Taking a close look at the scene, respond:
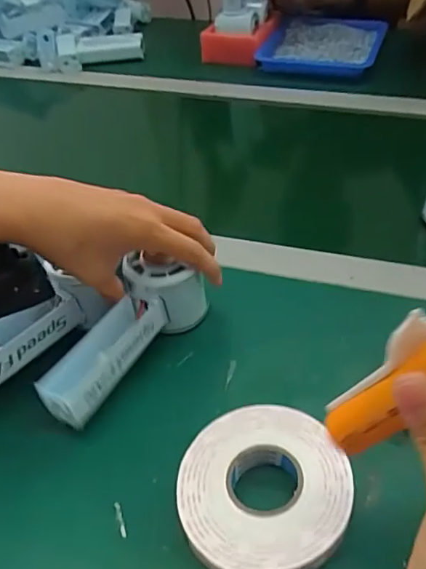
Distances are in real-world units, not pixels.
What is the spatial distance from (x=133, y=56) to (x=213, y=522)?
791mm

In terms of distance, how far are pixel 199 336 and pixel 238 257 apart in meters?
0.108

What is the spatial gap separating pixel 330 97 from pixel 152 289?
18.69 inches

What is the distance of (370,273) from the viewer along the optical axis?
0.426 meters

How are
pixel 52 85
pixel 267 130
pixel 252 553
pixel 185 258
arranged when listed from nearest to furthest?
pixel 252 553
pixel 185 258
pixel 52 85
pixel 267 130

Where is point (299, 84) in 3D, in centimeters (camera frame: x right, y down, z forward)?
(12.6, -28.7, 74.9)

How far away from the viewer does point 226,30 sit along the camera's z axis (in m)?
0.840

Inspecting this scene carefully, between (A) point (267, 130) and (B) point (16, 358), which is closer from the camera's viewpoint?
(B) point (16, 358)

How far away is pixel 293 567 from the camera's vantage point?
0.253 meters

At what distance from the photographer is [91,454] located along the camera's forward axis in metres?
0.338

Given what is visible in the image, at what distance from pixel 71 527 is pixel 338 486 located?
156 millimetres

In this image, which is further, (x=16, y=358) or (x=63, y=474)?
(x=16, y=358)

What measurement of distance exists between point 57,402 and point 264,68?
0.625 meters

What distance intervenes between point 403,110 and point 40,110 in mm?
631

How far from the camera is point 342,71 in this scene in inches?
29.24

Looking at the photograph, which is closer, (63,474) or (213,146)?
(63,474)

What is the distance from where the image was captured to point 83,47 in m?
0.870

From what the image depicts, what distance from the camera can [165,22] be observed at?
3.420 feet

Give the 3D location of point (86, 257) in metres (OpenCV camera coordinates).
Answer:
(-0.078, -0.016, 0.329)

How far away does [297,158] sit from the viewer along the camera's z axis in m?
1.166

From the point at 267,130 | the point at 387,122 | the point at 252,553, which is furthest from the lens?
the point at 267,130

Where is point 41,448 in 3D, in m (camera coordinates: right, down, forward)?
(-0.112, 0.109, 0.347)

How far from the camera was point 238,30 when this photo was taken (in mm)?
831
